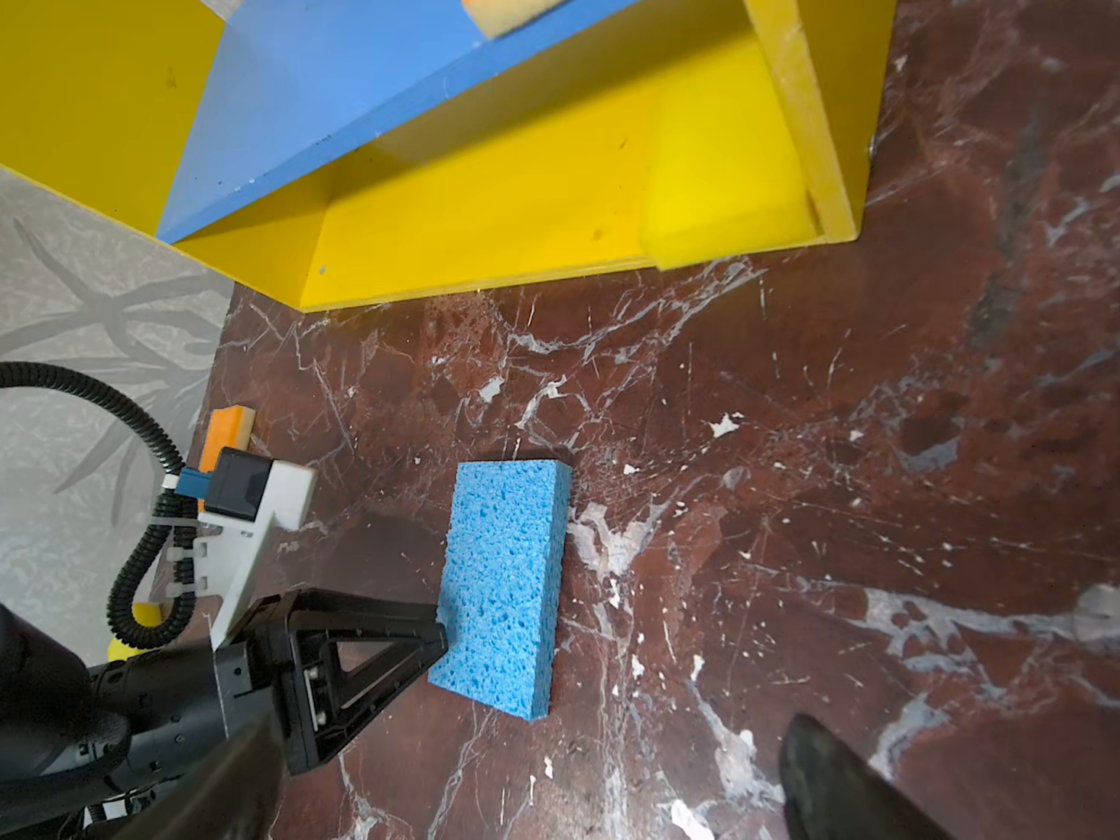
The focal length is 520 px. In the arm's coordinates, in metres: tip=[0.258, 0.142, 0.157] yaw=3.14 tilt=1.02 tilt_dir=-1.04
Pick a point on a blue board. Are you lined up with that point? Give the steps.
Blue board: pixel (342, 57)
Spot straight below the gripper: (763, 688)
Gap right in the picture ≈ -0.111 m
Gap up in the picture ≈ 0.273 m
Picture right, in the arm's axes = (cos(yaw), sin(yaw)) = (cos(3.14), sin(3.14)) = (-1.000, 0.002)
Picture up, in the arm's axes = (-sin(yaw), cos(yaw)) = (-0.002, -1.000)
Move = gap right * picture right + gap up * picture up = -0.111 * (-1.000, 0.002) + 0.273 * (-0.002, -1.000) = (0.110, -0.273) m
Target = tip + move = (0.258, 0.142) + (0.110, -0.273) = (0.368, -0.131) m
Distance to move = sqrt(0.110^2 + (-0.273)^2) = 0.294 m
Lined up (within 0.02 m)? 0.294 >= 0.02, so no
